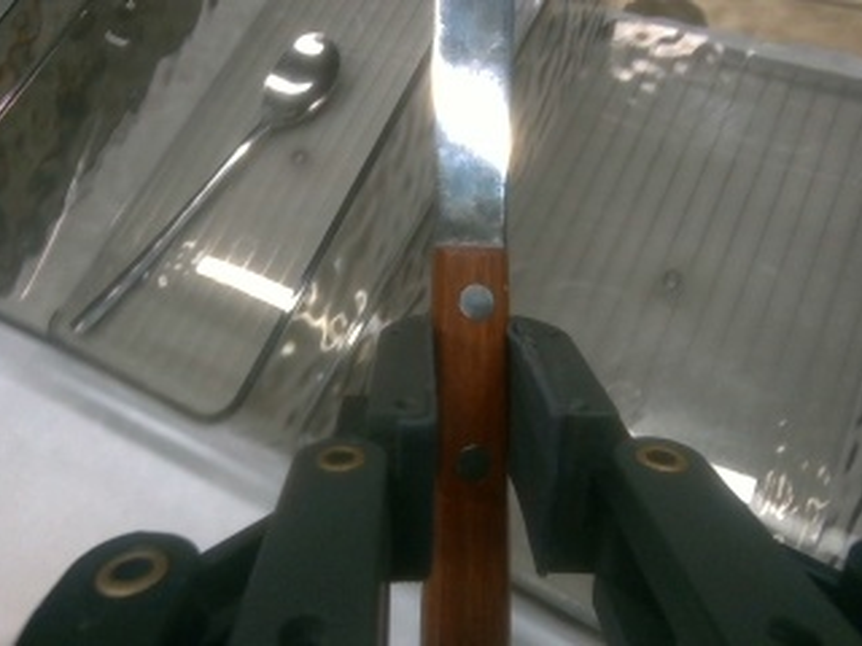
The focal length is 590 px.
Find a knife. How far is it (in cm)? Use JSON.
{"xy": [470, 63], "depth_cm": 8.9}
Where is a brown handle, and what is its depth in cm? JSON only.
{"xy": [467, 585], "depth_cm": 8.3}
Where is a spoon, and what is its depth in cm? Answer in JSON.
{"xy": [305, 74], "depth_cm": 28.4}
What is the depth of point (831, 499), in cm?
19.8
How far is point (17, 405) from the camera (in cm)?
26.4
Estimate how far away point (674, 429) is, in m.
0.216
